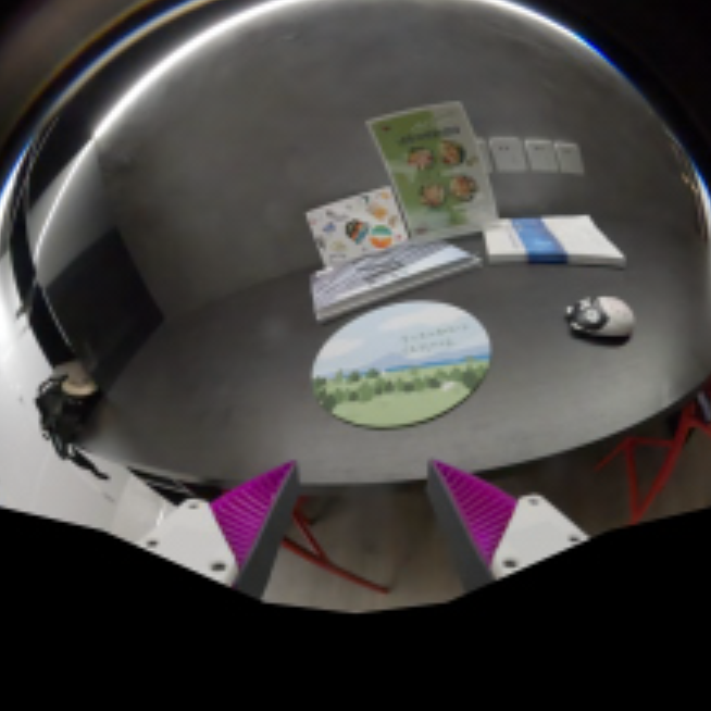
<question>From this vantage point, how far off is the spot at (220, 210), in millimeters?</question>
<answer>about 657 mm</answer>
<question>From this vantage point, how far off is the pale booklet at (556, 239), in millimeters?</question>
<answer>about 416 mm</answer>
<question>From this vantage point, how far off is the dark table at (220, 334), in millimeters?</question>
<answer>about 593 mm</answer>
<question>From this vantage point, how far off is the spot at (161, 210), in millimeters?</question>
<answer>about 655 mm</answer>
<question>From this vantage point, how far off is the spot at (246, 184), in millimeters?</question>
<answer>about 610 mm</answer>
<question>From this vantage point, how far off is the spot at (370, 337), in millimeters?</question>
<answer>about 384 mm</answer>
